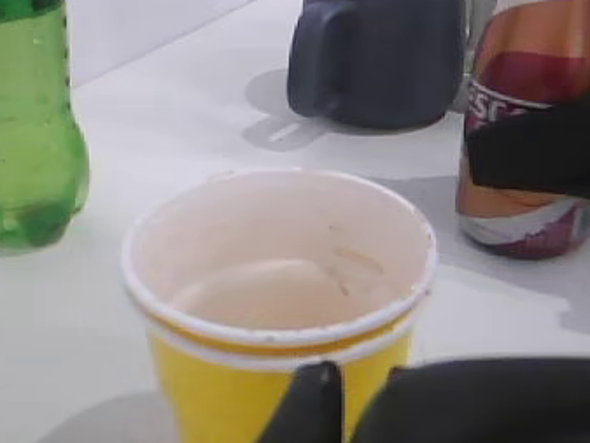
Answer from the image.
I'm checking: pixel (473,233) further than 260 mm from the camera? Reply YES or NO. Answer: YES
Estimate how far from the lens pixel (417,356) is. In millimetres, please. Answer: Approx. 289 mm
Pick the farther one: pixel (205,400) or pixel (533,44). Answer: Pixel (533,44)
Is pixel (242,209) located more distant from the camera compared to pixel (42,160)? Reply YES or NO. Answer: NO
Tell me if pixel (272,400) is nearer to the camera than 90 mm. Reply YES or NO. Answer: NO
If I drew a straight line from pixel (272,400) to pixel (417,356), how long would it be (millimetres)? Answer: Approx. 118 mm
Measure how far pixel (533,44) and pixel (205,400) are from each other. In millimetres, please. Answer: Approx. 181 mm
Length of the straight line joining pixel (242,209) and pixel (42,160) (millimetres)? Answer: Approx. 132 mm
